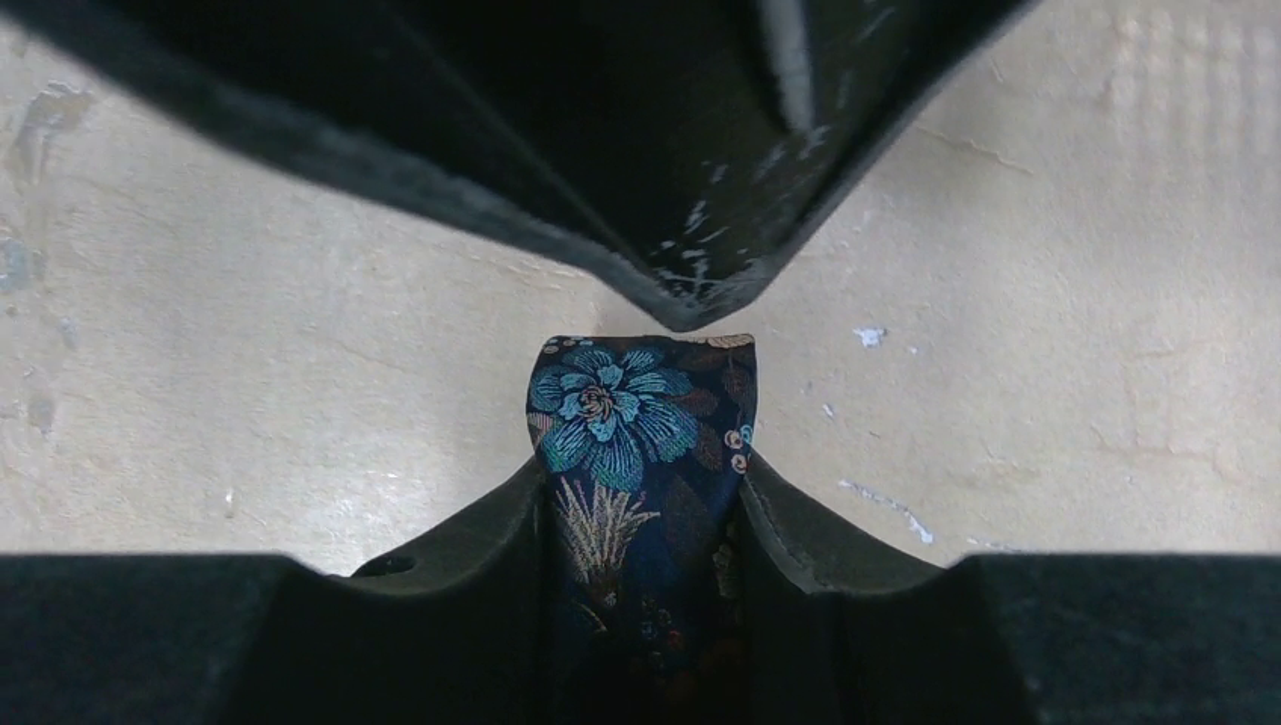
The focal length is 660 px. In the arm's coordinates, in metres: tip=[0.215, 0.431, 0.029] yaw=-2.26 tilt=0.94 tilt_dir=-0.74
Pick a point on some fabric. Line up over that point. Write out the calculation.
Fabric: at (642, 401)
Where the gripper would land: (645, 440)
Error right in the image ~ -0.003 m
Error up in the image ~ 0.009 m
Image right, in the arm's axes = (cos(yaw), sin(yaw)) = (cos(-2.26), sin(-2.26)) = (-0.636, -0.772)
Image up, in the arm's axes = (-sin(yaw), cos(yaw)) = (0.772, -0.636)
Move = error right * image right + error up * image up = -0.003 * (-0.636, -0.772) + 0.009 * (0.772, -0.636) = (0.009, -0.003) m
New position = tip + move = (0.215, 0.431) + (0.009, -0.003) = (0.224, 0.428) m
Distance to move = sqrt(0.009**2 + (-0.003)**2) = 0.009 m
Lined up to begin with (within 0.02 m)? 0.009 < 0.02, so yes
